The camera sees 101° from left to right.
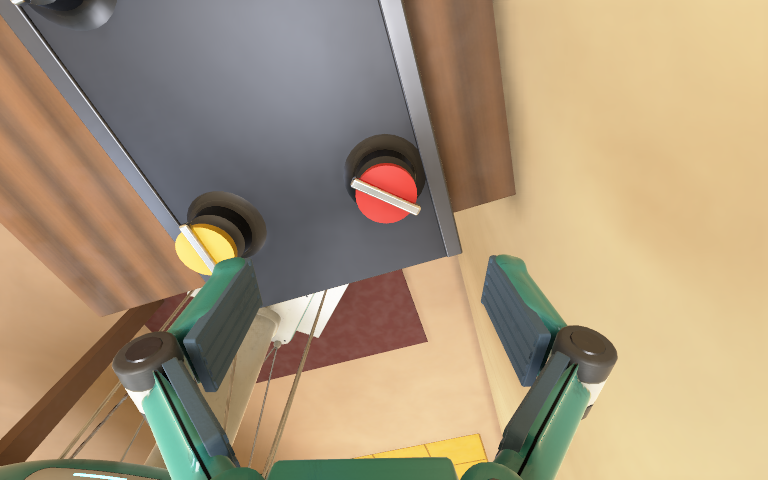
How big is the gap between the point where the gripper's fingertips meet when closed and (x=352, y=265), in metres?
0.156

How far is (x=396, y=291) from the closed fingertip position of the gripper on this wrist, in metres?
1.223

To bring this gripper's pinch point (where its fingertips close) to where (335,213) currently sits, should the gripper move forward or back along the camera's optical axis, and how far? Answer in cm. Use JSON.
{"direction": "forward", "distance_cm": 12.7}

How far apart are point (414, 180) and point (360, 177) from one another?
1.60 inches

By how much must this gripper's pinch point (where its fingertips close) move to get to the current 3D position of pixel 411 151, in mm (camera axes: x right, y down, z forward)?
(26, -83, 101)

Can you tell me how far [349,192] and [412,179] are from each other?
0.212ft

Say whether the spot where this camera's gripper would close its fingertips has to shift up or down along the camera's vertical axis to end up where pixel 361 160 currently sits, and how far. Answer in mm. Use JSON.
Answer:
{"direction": "up", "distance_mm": 75}

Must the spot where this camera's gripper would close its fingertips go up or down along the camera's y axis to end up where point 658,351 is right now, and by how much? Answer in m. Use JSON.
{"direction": "down", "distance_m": 0.037}

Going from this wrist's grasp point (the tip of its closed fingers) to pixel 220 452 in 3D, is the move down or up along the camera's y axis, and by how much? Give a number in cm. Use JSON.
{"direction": "down", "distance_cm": 3.0}

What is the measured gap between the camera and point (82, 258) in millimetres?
326

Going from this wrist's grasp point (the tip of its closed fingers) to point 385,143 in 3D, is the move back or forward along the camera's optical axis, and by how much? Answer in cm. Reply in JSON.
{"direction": "forward", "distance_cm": 9.6}

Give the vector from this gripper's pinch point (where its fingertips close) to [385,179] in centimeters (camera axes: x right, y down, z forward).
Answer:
(0.6, -5.6, 7.2)

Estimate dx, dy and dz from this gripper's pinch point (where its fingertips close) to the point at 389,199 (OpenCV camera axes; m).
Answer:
(0.009, -0.044, 0.075)

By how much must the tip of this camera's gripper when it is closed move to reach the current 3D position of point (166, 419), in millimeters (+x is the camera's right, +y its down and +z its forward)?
(-47, 27, -59)

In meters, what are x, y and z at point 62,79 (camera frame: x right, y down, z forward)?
(-0.212, -0.106, 0.208)

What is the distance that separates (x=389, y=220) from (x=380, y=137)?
6.3cm

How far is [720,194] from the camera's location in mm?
99

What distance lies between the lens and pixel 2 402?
1.663 metres

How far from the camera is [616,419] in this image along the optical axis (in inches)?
8.81

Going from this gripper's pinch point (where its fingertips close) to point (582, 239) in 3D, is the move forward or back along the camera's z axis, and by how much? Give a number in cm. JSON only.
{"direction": "forward", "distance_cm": 6.1}
